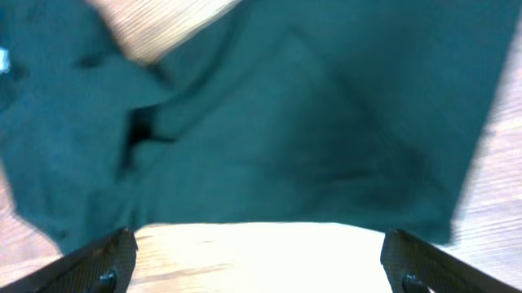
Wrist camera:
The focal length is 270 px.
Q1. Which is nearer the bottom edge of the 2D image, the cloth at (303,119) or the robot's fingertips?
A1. The robot's fingertips.

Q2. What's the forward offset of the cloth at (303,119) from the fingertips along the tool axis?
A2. 17.8 centimetres.

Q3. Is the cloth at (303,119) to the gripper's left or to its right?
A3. Right.

